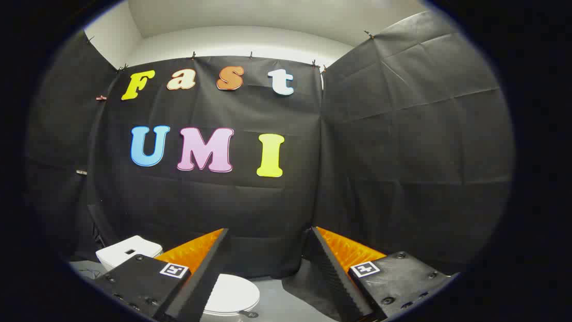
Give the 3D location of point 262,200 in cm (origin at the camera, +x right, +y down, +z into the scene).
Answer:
(-14.2, 27.2, 98.9)

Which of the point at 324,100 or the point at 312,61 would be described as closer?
the point at 324,100

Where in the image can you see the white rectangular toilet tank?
(127,250)

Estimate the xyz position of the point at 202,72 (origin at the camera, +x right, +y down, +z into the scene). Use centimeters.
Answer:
(-63.6, -80.0, 103.2)

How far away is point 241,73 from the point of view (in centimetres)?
110.3

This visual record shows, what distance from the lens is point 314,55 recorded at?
54.17 inches

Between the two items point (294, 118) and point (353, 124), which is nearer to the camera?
point (353, 124)

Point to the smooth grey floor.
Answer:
(281, 307)

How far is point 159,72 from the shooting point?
0.923 m

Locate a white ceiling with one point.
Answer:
(258, 9)

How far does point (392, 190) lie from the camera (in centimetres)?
65.6

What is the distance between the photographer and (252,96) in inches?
42.91

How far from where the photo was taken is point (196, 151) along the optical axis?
3.048ft

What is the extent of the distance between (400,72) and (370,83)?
0.727 feet

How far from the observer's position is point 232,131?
101.2 centimetres

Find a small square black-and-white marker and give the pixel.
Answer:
(174, 270)

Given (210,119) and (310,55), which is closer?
(210,119)

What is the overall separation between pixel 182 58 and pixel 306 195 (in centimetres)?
165.4

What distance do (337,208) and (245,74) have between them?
1.248 metres

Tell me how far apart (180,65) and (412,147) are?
5.643 ft

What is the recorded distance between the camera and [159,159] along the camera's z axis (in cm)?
85.0

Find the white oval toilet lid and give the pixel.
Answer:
(233, 294)
